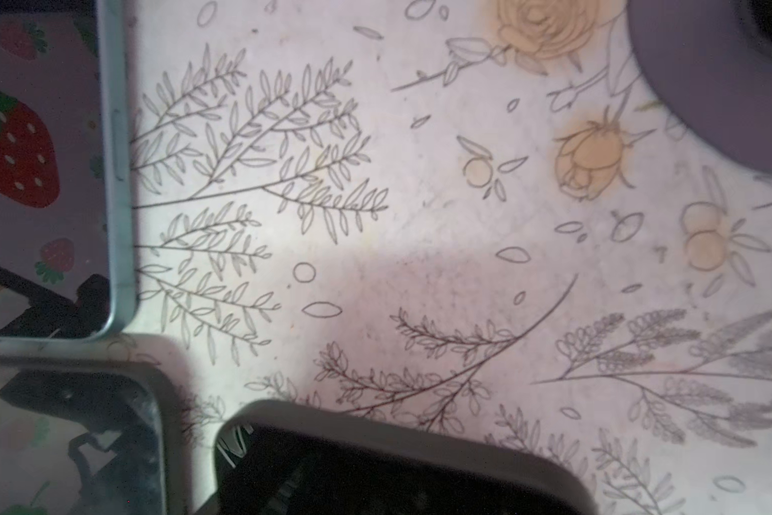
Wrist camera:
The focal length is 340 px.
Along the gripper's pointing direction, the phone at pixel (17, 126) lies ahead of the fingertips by 4.1 cm.
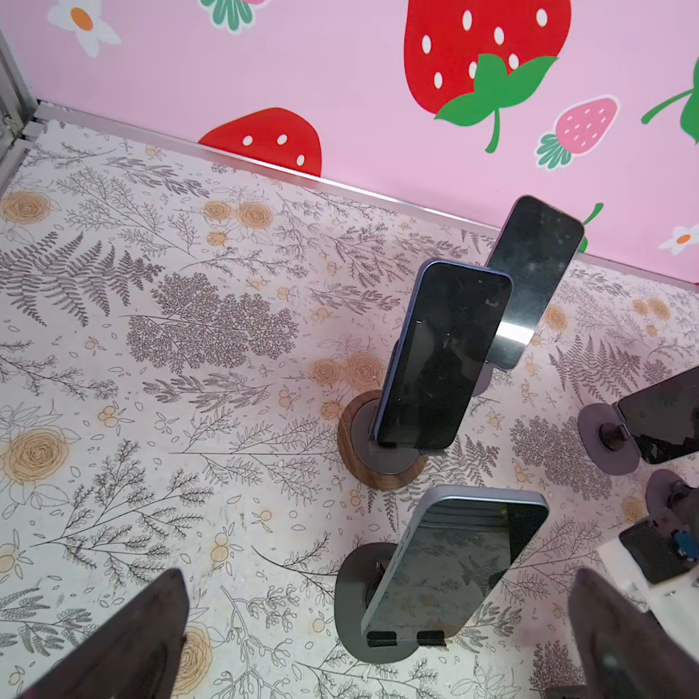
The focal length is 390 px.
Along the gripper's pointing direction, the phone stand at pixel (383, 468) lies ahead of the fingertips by 22.8 cm.
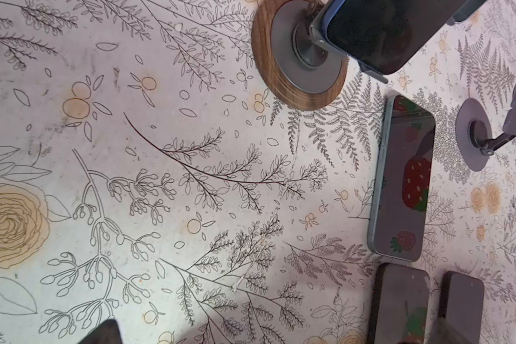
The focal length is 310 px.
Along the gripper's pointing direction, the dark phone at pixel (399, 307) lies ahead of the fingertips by 13.9 cm.
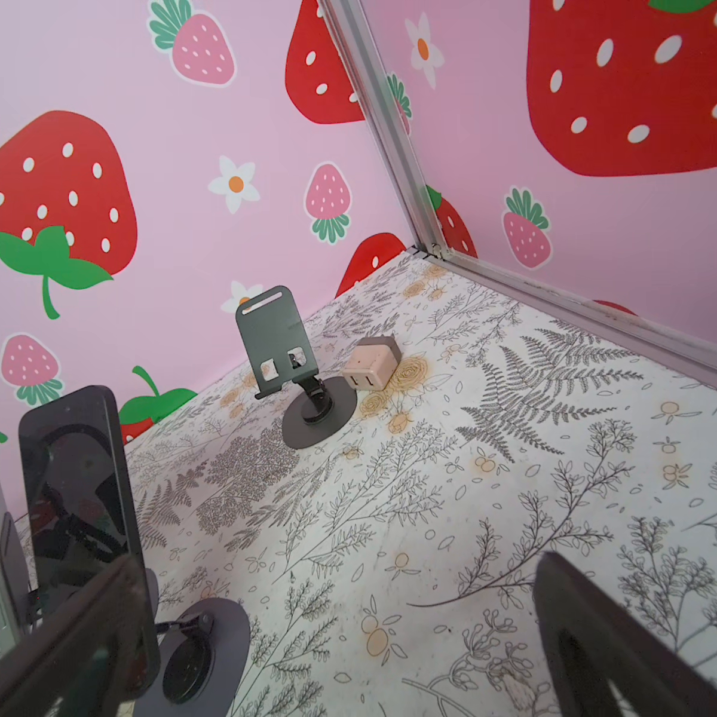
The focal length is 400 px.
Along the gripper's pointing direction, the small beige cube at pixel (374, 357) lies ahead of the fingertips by 26.4 cm.
